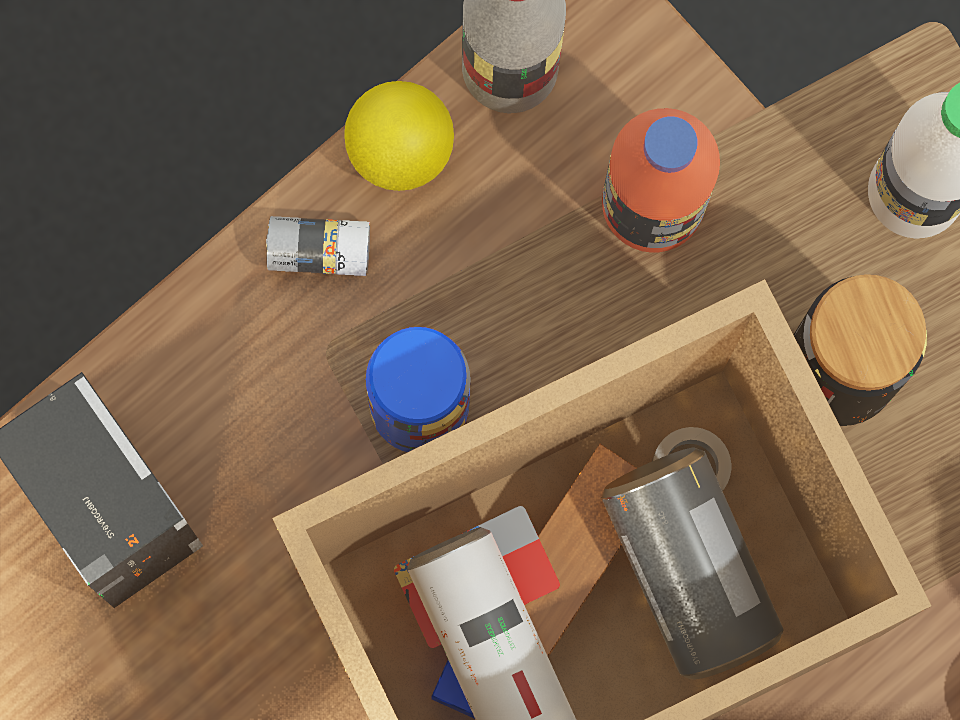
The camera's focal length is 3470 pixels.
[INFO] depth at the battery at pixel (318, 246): 2.10 m
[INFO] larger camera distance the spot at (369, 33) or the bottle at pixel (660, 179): The spot at (369, 33)
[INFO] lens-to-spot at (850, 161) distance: 2.14 m
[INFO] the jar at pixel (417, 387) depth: 1.99 m
